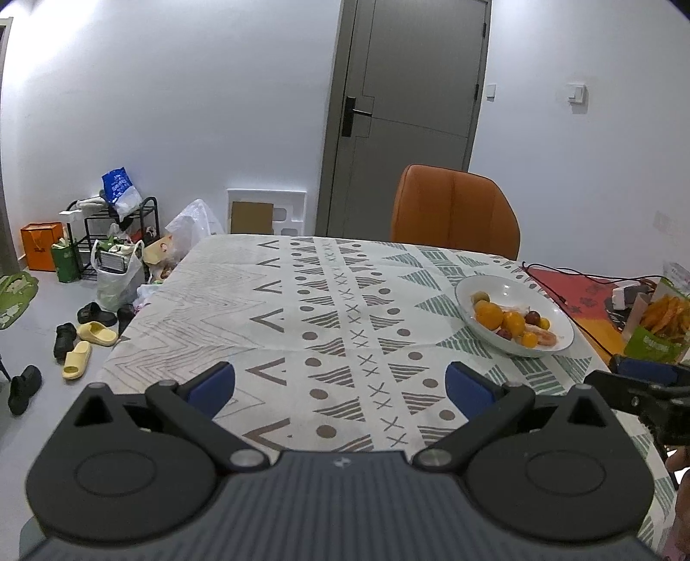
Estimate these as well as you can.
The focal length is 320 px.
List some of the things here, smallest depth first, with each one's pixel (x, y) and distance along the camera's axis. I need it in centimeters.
orange fruit: [529, 339]; 39.9 cm
orange fruit: [513, 321]; 41.6 cm
orange fruit: [490, 315]; 42.2 cm
white bowl: [502, 291]; 51.4 cm
brown leather chair: [434, 206]; 92.8 cm
yellow slipper: [76, 360]; 106.5 cm
yellow slipper: [94, 332]; 126.9 cm
black shoe: [92, 312]; 135.4 cm
white plastic bag: [114, 290]; 142.4 cm
black shoe: [126, 313]; 144.0 cm
blue plastic bag: [116, 182]; 144.8 cm
gray door: [414, 65]; 148.4 cm
white plastic bag: [197, 222]; 157.8 cm
black metal rack: [149, 205]; 166.5 cm
brown cardboard box: [246, 217]; 178.0 cm

